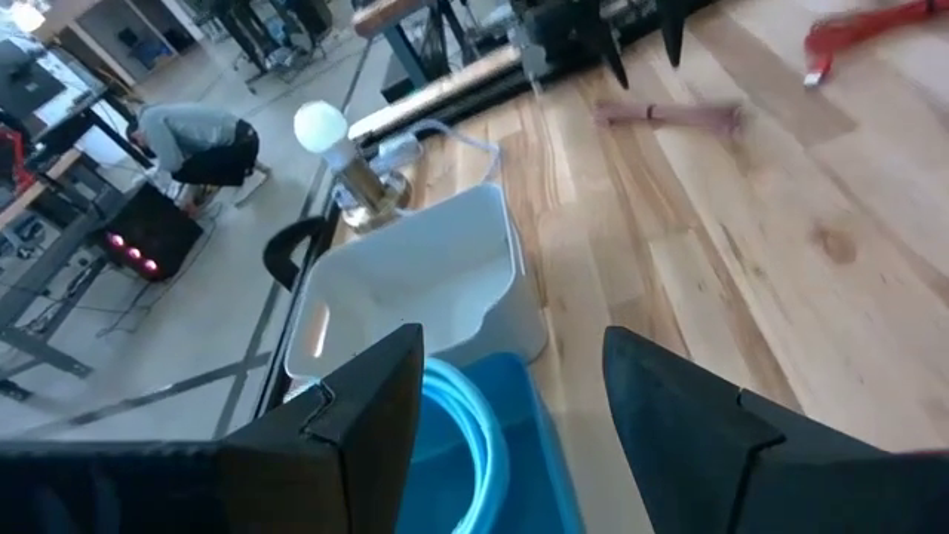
gripper-frame in-plane fingertip move to the teal bin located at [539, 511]: right 27 millimeters / down 181 millimeters
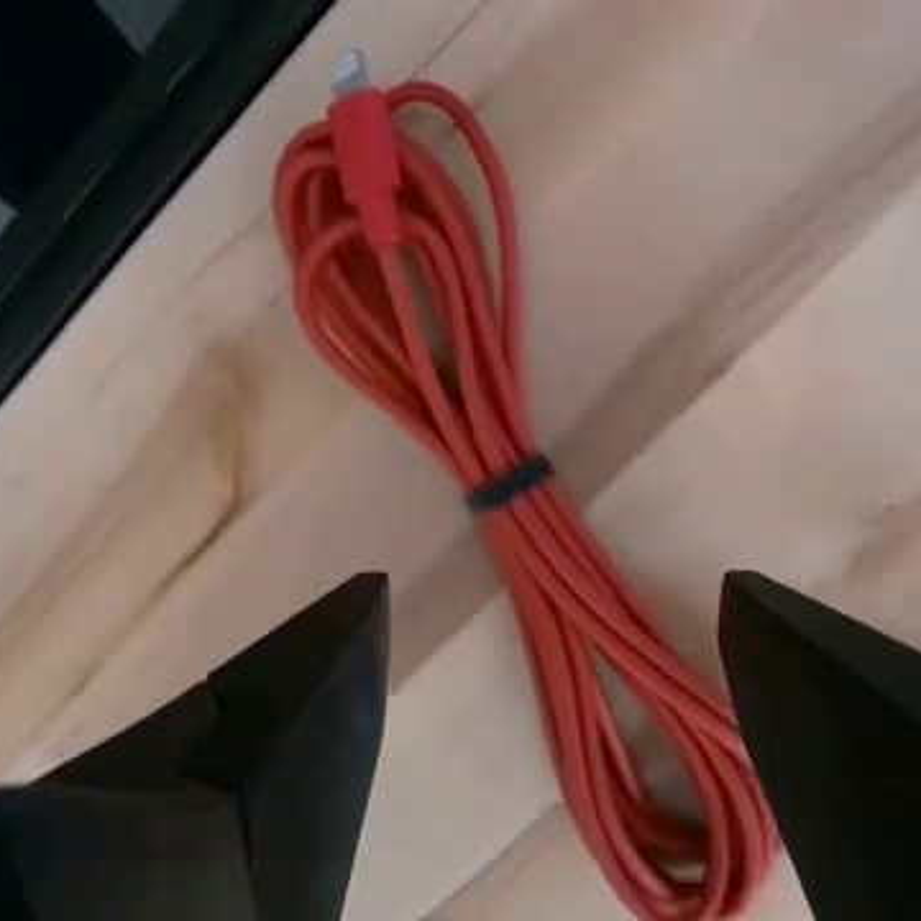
gripper-frame in-plane fingertip move to the red connector located at [362, 118]: left 30 millimeters / up 60 millimeters
